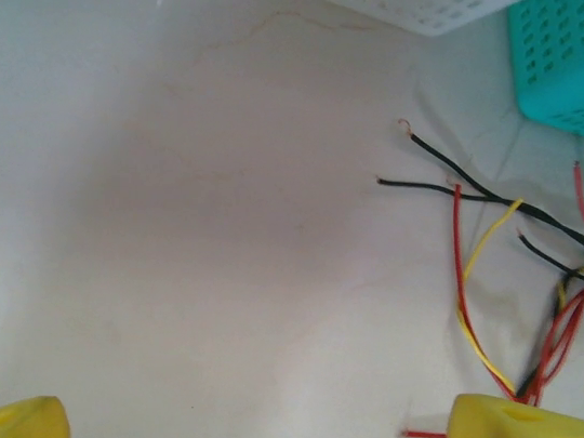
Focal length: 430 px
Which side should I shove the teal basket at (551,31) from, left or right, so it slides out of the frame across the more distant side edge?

right

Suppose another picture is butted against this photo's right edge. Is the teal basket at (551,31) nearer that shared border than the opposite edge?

yes

